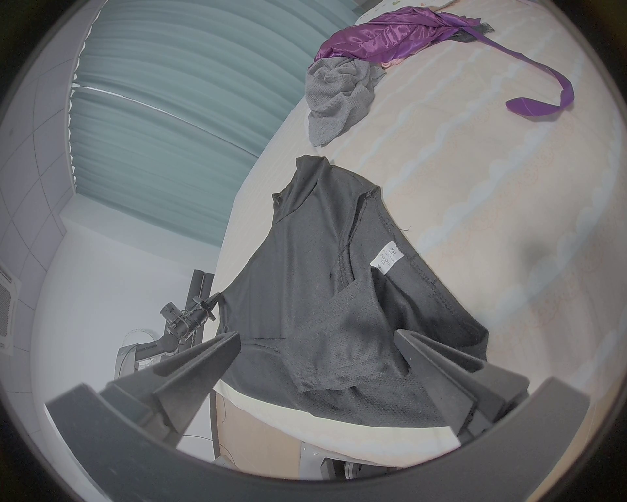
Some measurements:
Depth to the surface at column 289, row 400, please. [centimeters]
17.3 centimeters.
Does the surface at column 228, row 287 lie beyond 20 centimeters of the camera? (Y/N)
Y.
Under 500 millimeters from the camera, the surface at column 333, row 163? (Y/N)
Y.
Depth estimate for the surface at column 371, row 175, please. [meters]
0.197 meters.
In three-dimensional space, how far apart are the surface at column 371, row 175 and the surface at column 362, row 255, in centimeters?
10.6 centimeters.
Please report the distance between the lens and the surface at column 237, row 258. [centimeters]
58.7 centimeters.
